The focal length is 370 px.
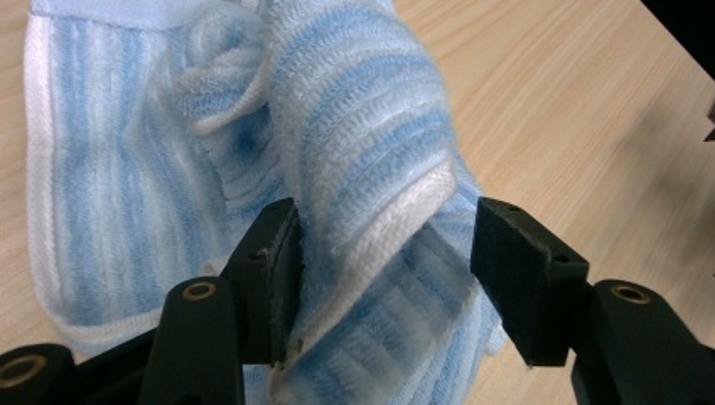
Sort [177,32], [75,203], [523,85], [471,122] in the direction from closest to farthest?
[75,203] < [177,32] < [471,122] < [523,85]

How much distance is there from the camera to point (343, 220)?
0.266 ft

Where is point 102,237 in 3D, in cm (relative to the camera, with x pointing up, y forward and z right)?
(-1.2, 13.2, -9.3)

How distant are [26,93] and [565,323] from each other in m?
0.188

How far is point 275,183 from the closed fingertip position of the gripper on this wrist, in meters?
0.040

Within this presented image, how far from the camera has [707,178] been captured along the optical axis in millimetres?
253

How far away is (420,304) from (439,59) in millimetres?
160

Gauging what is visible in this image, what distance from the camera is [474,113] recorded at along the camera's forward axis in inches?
8.04

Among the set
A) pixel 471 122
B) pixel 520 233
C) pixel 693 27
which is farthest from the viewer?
pixel 693 27

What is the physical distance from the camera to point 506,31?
0.232m

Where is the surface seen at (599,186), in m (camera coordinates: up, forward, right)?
(0.010, 0.218, 0.145)

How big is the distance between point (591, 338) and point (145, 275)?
0.136m

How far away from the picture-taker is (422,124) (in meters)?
0.089

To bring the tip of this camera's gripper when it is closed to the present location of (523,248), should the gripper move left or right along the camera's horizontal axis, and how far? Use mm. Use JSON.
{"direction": "right", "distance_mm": 26}

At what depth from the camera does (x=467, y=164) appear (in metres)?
0.192

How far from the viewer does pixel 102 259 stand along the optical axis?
0.426ft

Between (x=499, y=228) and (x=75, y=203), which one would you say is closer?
(x=499, y=228)

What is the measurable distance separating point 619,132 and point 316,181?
0.788 feet

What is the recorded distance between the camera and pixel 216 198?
13.5 cm

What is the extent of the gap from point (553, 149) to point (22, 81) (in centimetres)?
25.5

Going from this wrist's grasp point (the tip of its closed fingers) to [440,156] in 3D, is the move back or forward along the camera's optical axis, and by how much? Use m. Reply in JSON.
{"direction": "back", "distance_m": 0.026}

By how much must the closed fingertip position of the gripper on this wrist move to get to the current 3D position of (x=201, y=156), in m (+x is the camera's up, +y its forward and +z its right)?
(0.025, 0.026, -0.069)

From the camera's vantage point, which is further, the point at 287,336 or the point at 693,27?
the point at 693,27

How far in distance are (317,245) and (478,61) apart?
179 millimetres

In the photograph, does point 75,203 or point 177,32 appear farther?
point 177,32

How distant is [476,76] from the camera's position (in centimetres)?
21.3

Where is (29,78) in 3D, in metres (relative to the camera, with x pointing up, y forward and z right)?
(0.047, 0.137, -0.124)
